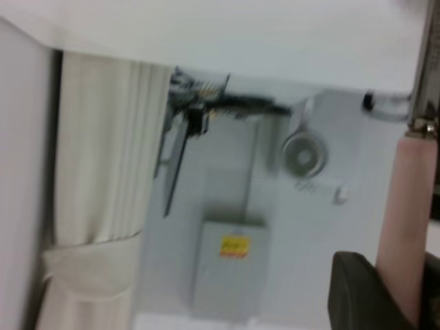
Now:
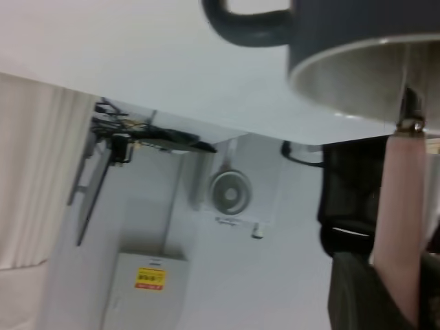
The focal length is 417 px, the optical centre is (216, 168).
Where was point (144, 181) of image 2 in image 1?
[221, 150]
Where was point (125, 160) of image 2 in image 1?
[202, 130]
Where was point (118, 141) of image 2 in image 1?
[194, 112]
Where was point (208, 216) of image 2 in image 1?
[287, 181]
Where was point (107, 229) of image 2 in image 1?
[190, 199]
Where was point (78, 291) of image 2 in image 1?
[169, 259]
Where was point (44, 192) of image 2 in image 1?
[131, 168]
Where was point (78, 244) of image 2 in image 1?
[165, 215]
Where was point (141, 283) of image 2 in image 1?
[226, 251]
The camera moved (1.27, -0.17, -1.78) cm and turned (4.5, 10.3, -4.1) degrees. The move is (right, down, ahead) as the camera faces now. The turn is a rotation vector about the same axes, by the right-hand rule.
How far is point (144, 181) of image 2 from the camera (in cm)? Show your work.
Same point in image 1: (221, 150)
Lens distortion: small
With the camera's turn undone = (221, 150) rotated by (-4.5, -10.3, 4.1) degrees = (146, 181)
Disparity in x = 146 − 144 = 2 px, too small to triangulate
Depth ≈ 280.0 cm
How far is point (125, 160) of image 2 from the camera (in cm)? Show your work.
Same point in image 1: (202, 130)
Lens distortion: small
With the camera's turn undone = (202, 130) rotated by (-4.5, -10.3, 4.1) degrees = (128, 159)
Disparity in x = 128 − 125 = 3 px, too small to triangulate
Depth ≈ 210.4 cm
